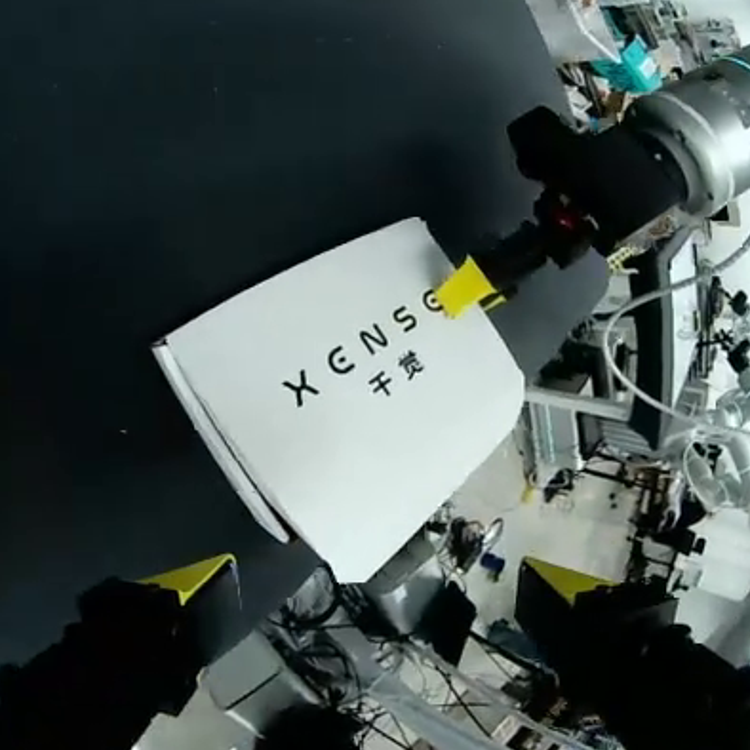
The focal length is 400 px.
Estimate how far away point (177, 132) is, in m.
0.176
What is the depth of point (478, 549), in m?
1.815
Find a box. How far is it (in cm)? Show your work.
Position in the image: (360, 381)
Edge pixels: (276, 275), (434, 511)
Span in pixels = sqrt((434 - 276)^2 + (511 - 275)^2) = 284 px
Real span: about 16.2 cm
Distance from the camera = focal length * real span / span in pixels = 400 * 16.2 / 284 = 22.8 cm
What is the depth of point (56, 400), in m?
0.170
